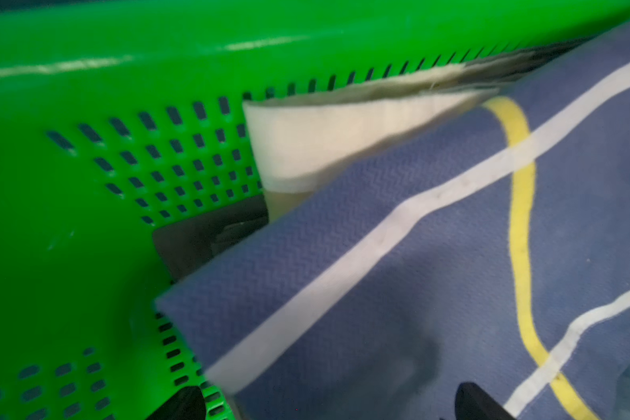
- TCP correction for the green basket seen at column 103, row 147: Left 65 mm, up 72 mm.
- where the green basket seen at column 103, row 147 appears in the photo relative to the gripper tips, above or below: Above.
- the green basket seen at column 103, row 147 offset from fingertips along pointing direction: 15 mm.
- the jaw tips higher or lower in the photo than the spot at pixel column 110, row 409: Higher.
